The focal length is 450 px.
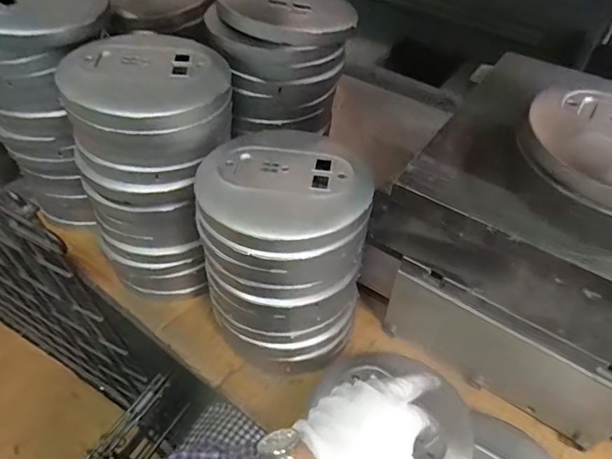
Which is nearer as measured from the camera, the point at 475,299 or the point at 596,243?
the point at 596,243

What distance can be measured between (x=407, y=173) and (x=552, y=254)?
11.6cm

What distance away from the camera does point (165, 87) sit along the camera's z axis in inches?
14.27

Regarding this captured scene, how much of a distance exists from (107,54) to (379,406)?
33.9 centimetres

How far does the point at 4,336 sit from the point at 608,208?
54.71 inches

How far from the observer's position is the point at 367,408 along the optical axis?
1.005 feet

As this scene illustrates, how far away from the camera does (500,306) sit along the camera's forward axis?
36.8 cm

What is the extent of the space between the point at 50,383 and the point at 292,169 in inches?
41.89

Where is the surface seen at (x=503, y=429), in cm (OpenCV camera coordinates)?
(17.4, 17.6, 39.9)

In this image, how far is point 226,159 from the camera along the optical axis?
13.96 inches

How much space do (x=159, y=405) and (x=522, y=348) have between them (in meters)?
0.57

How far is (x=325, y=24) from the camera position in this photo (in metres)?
0.40

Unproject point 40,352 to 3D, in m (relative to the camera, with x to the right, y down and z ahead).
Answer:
(-0.655, 0.305, 1.120)

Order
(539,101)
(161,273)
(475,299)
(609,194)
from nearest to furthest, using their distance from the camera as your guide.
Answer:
(609,194) → (539,101) → (475,299) → (161,273)

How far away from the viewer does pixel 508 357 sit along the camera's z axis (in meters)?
0.41

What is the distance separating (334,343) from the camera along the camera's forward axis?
0.43 m

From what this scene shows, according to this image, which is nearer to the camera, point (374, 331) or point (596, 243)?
point (596, 243)

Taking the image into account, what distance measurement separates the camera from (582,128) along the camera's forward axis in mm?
314

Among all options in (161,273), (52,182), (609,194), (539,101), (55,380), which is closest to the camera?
(609,194)

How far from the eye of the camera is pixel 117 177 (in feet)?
1.23

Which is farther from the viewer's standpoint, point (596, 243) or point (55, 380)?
point (55, 380)

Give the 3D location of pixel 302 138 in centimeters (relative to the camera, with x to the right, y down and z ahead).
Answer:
(-0.3, -7.9, 39.2)

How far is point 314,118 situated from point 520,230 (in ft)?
0.79
